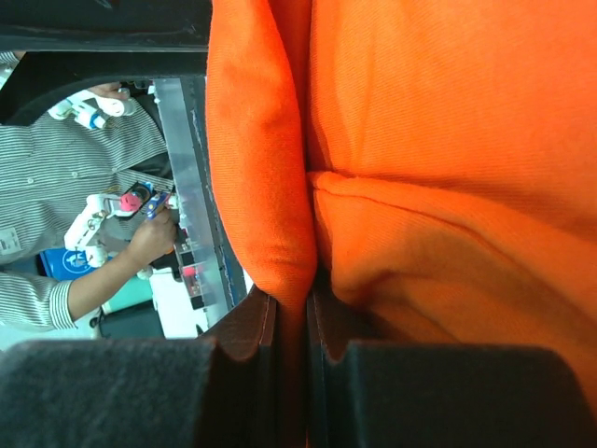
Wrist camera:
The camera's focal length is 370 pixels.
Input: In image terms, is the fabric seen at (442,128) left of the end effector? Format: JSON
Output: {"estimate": false}
